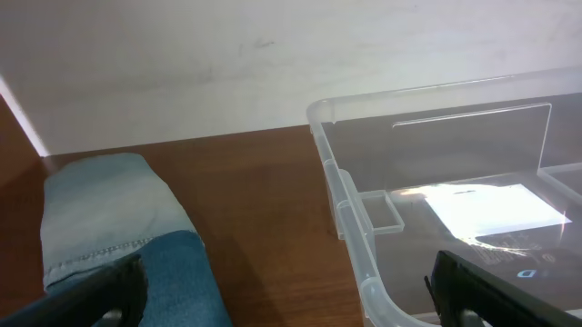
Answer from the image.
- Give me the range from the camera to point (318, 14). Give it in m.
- 0.525 metres
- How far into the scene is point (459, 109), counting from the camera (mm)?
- 340 millimetres
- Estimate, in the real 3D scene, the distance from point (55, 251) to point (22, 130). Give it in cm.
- 48.2 centimetres
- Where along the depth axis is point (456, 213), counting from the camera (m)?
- 0.341 metres
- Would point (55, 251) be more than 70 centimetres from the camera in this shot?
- no
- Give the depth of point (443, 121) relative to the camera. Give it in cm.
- 34.6 centimetres
